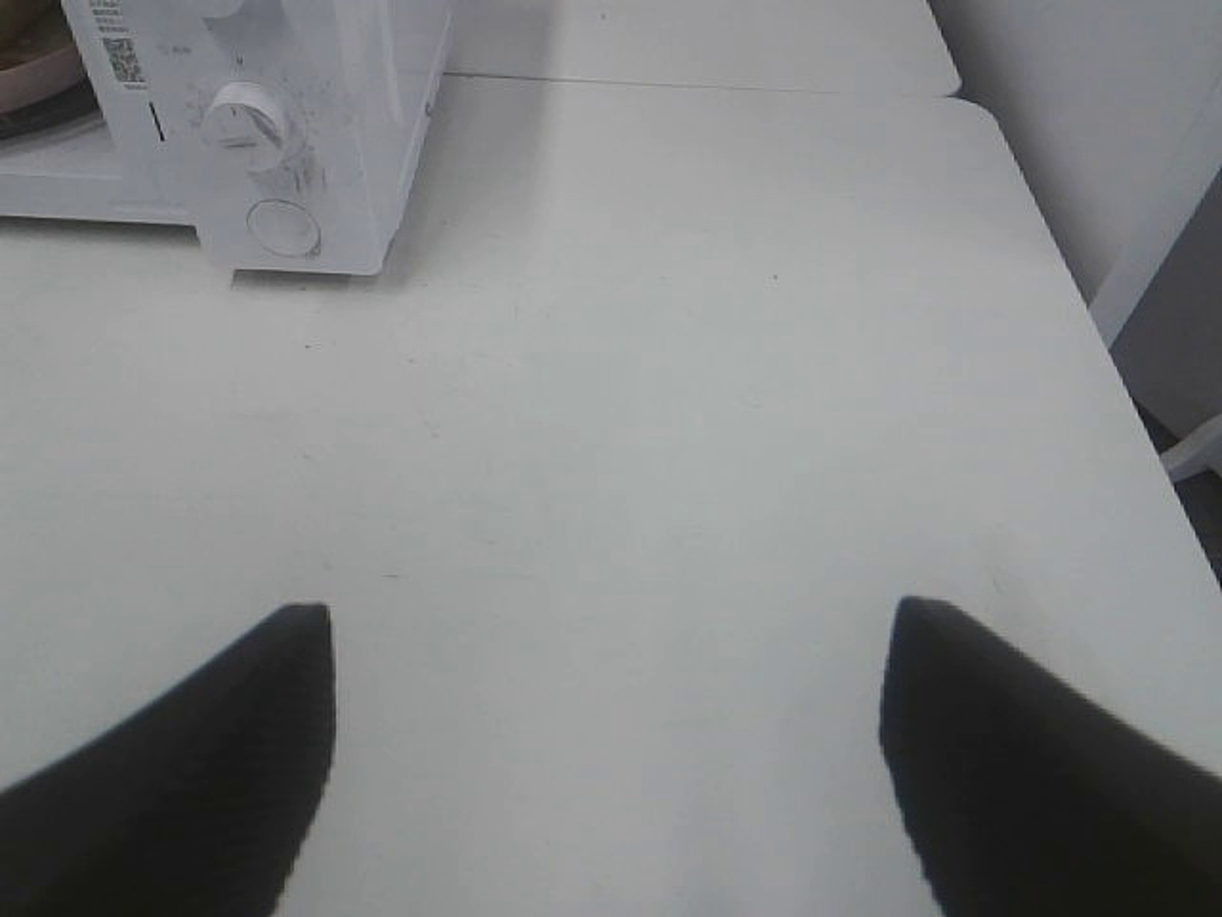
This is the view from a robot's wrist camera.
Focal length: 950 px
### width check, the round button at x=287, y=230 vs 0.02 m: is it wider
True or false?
True

